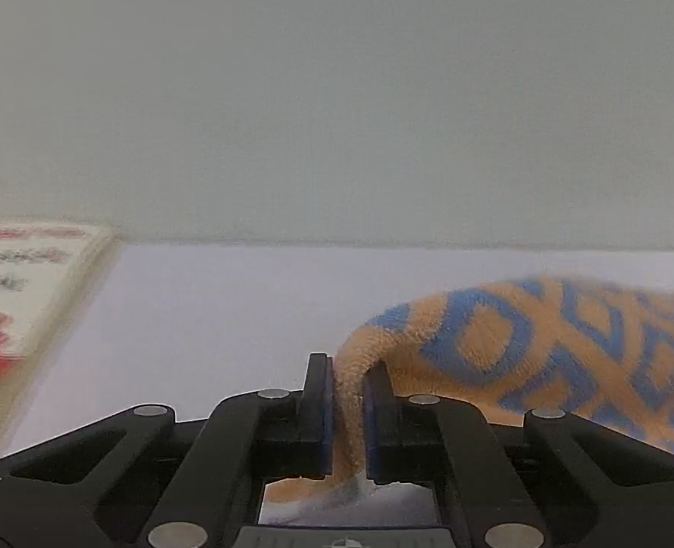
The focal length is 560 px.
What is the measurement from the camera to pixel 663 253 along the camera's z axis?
0.436 m

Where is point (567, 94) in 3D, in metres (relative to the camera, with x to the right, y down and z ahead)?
(0.166, -0.129, 0.371)

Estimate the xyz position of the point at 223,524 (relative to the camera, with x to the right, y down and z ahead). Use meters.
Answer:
(-0.015, 0.032, 0.067)

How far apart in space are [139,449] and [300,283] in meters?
0.314

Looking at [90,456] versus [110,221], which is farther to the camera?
[110,221]

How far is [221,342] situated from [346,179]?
0.154 metres

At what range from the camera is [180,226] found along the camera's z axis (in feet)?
1.443

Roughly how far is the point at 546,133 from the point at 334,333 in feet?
0.696

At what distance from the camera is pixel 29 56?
0.365 meters

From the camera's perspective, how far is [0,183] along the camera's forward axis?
0.416m

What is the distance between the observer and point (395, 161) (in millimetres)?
402

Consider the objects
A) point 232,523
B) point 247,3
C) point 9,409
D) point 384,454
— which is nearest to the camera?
point 232,523

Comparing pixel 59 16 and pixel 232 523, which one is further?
pixel 59 16

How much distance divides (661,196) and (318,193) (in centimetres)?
28.0

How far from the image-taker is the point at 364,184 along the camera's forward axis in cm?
41.3

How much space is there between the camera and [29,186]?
1.370 ft

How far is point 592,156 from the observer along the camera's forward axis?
1.291 ft

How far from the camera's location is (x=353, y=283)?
1.312ft

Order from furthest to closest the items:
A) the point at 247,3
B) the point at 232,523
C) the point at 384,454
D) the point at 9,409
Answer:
the point at 247,3 > the point at 9,409 > the point at 384,454 > the point at 232,523

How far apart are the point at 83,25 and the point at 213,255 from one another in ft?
0.664

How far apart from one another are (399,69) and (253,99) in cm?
10.4

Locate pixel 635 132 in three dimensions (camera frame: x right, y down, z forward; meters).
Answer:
(0.229, -0.108, 0.381)
